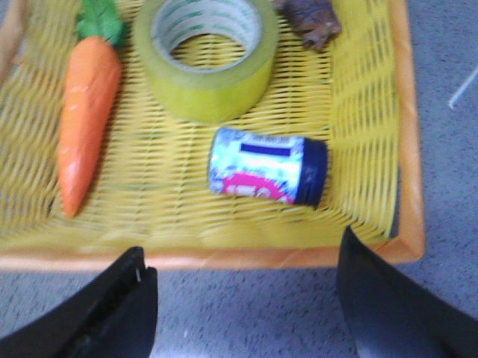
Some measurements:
1. Follow the gripper's pointing line: does it get within 3 cm of the tape? True or false?
false
2. How far are the fingers' ends from the toy carrot?
Distance from the claw tips to the toy carrot is estimated at 21.9 cm.
3. What direction, left or right, puts the gripper in line with the small printed can?
The small printed can lies to the gripper's right.
4. Quick check: fingertips to the tape, along the approach axis, how far?
The forward distance from the fingertips along the gripper's axis to the tape is 25.8 cm.
5. Is the small printed can beyond where the jaws end up after a 23 cm advance along their pointing direction? True or false?
false
